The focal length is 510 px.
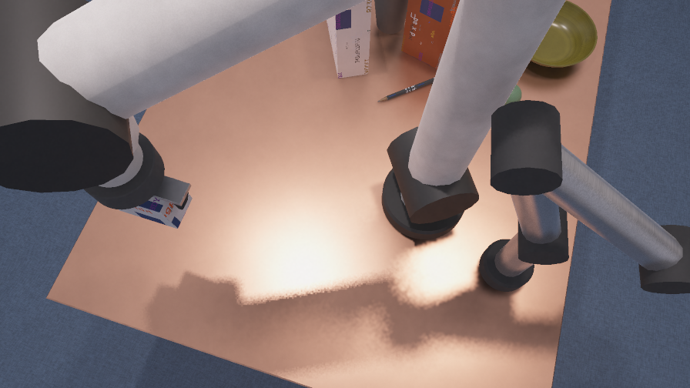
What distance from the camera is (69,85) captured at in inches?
13.09

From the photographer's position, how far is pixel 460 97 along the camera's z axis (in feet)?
1.620

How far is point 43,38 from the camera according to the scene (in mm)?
336

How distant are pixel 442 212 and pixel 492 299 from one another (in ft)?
0.539

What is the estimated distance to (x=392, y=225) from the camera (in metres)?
0.814

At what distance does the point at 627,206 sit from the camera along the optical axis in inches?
18.97

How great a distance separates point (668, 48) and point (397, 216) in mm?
1449

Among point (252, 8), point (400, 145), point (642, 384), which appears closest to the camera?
point (252, 8)

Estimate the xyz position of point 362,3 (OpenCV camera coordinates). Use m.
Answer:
(0.026, -0.286, 0.760)

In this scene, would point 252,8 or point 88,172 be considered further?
point 88,172

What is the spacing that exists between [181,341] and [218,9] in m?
0.583

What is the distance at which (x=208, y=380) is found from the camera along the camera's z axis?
1320 millimetres

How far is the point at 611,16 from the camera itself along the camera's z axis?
1747 millimetres

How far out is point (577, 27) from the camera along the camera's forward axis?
37.06 inches

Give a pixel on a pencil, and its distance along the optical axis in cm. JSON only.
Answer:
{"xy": [407, 90], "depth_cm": 90.6}

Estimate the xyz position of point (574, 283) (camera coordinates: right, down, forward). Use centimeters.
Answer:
(63.4, 24.8, 140.3)

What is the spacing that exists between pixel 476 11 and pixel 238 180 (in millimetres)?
546

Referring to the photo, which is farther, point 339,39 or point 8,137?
point 339,39
